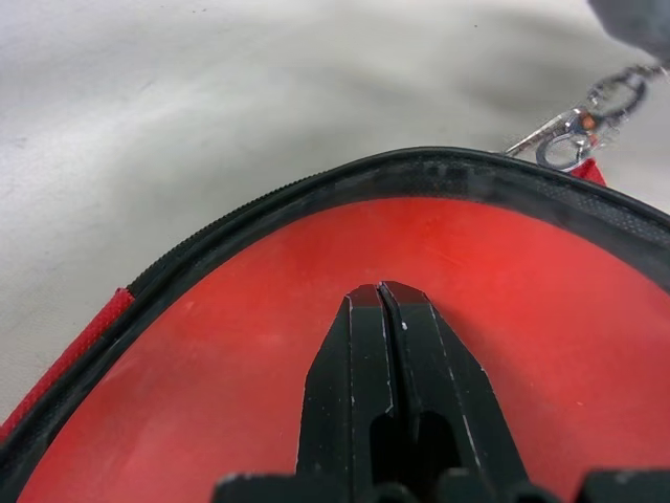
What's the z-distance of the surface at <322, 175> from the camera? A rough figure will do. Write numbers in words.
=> five inches
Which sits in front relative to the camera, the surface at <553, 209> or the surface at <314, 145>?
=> the surface at <553, 209>
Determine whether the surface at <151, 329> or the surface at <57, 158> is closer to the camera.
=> the surface at <151, 329>
